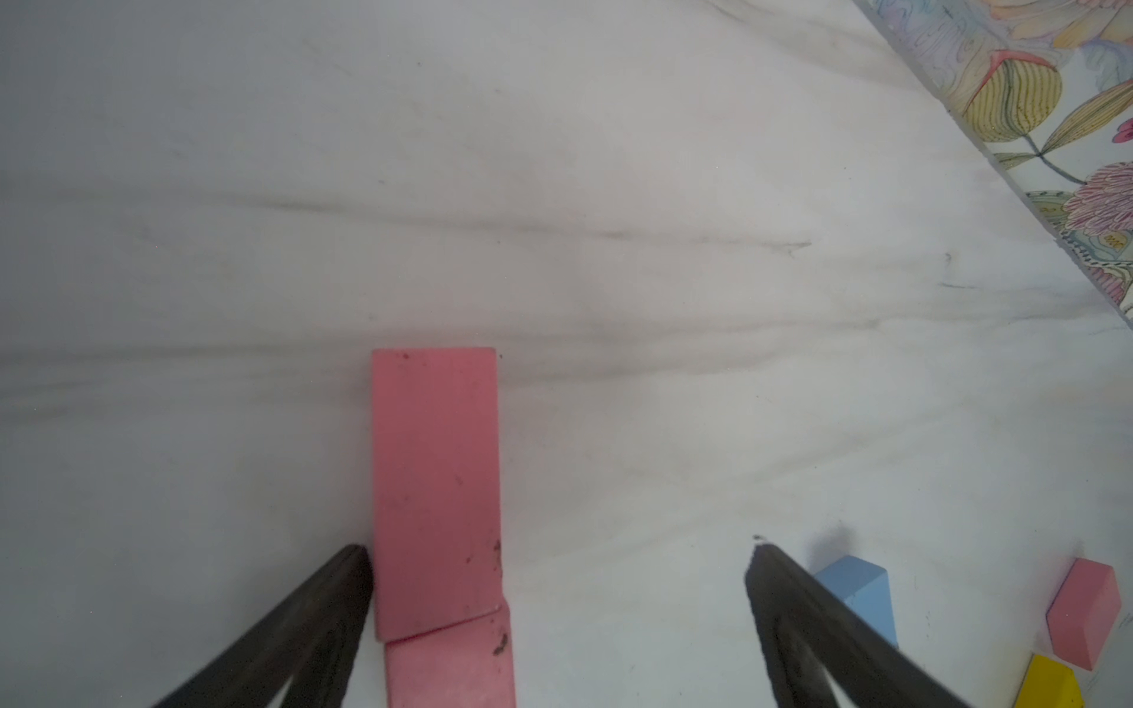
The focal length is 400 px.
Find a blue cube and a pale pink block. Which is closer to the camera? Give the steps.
Blue cube: pixel (851, 579), depth ≈ 15.8 cm
Pale pink block: pixel (450, 667), depth ≈ 9.1 cm
Depths: 9.1 < 15.8
Closer to the camera: pale pink block
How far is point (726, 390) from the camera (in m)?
0.15
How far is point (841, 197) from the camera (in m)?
0.18
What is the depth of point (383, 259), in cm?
10.3
